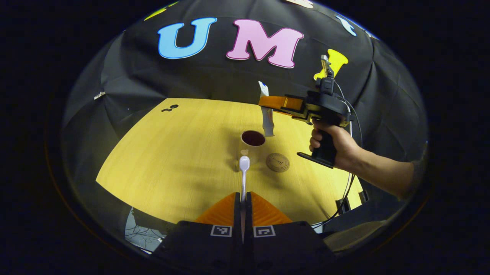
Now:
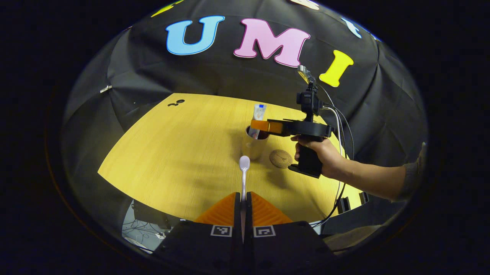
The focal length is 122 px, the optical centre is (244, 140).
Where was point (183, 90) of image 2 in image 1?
[176, 95]
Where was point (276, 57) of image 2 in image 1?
[270, 58]
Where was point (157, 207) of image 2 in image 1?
[156, 212]
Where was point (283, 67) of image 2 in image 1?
[277, 68]
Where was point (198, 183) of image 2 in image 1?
[196, 185]
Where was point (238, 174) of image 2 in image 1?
[236, 176]
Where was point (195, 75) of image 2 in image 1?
[188, 79]
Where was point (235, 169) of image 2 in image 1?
[233, 171]
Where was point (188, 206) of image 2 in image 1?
[187, 208]
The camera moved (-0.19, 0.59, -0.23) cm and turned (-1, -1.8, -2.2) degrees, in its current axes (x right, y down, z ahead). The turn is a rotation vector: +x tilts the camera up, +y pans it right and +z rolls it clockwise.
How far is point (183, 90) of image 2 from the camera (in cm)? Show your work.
Match in image 1: (176, 95)
Lens distortion: too large to triangulate
Depth ≈ 65.8 cm
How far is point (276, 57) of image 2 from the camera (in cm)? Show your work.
Match in image 1: (270, 58)
Lens distortion: too large to triangulate
Depth ≈ 46.9 cm
